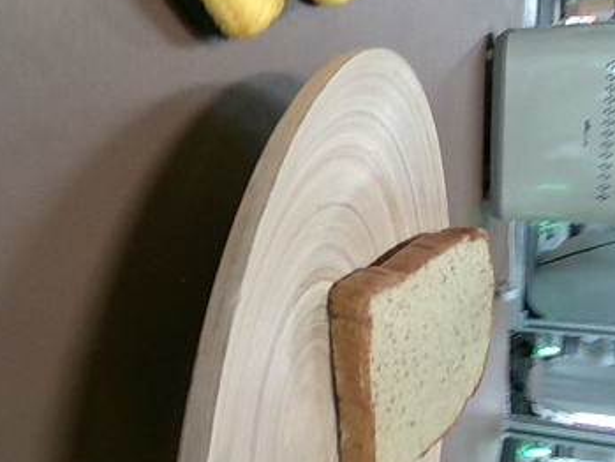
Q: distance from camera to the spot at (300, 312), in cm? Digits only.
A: 25.0
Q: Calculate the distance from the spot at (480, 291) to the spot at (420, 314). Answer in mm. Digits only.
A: 98
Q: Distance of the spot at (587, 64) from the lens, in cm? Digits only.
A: 80.7
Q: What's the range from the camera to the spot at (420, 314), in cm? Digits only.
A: 32.0
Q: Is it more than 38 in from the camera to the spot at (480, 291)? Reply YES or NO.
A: NO
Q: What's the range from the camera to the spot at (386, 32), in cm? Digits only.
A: 41.2
